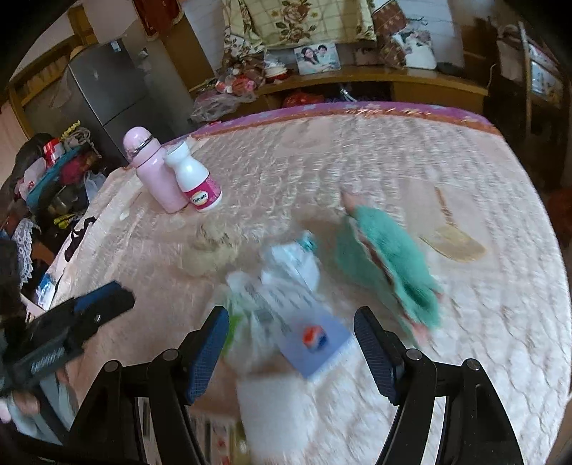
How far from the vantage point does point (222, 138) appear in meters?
0.507

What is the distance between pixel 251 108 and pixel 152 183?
1105 millimetres

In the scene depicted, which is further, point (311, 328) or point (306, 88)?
point (306, 88)

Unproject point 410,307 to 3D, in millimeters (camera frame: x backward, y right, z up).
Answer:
(-123, 79, -34)

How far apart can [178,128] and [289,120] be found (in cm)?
194.0

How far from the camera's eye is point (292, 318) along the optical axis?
0.161 meters

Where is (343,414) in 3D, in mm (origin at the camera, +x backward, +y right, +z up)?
(-126, 40, -117)

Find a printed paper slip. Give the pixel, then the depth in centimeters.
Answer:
(282, 297), 17.5 centimeters

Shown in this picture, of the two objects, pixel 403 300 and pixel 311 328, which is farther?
pixel 311 328

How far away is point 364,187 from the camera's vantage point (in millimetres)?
249

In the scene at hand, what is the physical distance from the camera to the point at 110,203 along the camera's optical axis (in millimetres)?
462

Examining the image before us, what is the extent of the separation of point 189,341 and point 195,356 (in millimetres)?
10

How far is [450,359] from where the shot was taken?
0.395 feet

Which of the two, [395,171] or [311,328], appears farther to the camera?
[395,171]

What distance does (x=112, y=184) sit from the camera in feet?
2.283

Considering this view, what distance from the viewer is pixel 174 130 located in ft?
5.507

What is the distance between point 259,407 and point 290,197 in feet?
0.770

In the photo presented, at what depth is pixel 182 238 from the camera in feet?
0.979
